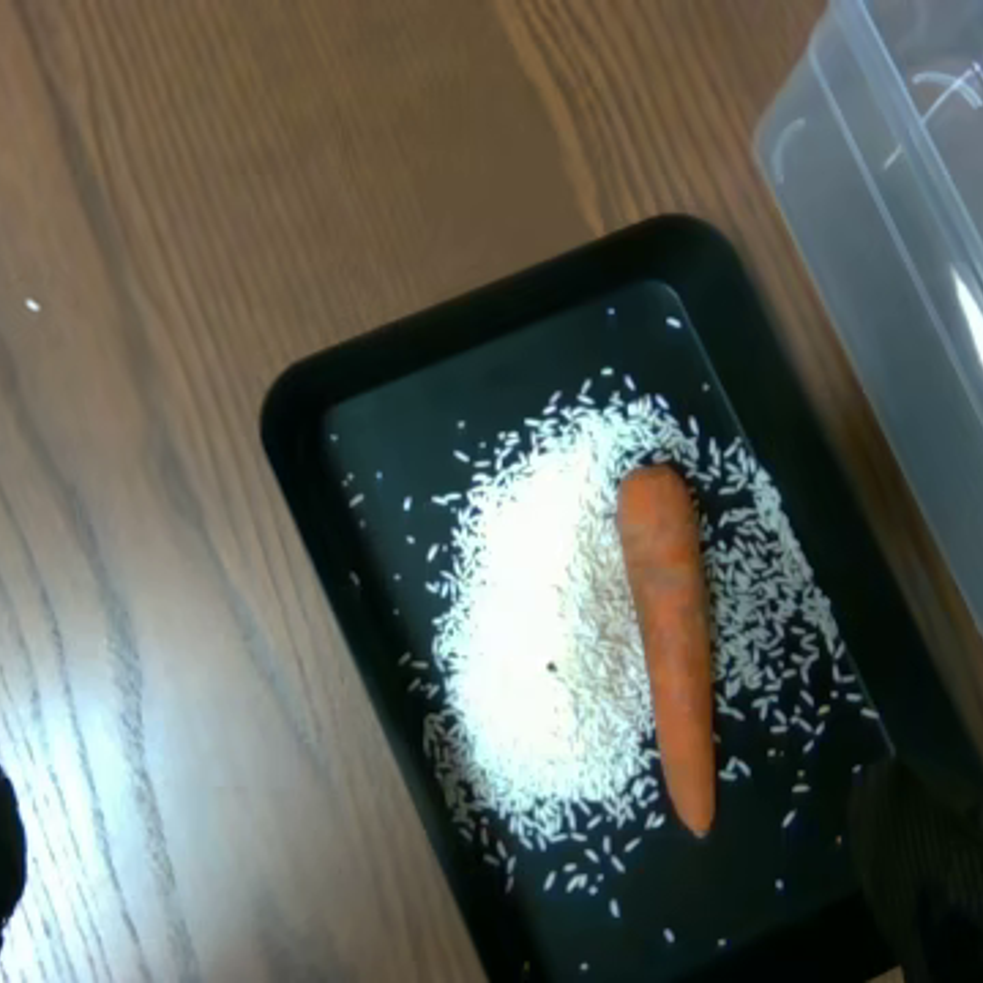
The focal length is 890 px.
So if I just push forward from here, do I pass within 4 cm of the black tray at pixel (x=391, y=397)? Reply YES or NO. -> NO
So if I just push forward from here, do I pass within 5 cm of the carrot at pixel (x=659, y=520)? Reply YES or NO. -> NO
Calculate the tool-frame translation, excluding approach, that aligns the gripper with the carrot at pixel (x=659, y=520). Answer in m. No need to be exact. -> right 0.08 m, down 0.08 m
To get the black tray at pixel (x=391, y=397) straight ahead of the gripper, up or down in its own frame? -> down
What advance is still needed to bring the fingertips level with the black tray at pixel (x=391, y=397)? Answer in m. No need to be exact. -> 0.26 m
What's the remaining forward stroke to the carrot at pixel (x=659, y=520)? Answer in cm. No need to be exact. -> 22 cm
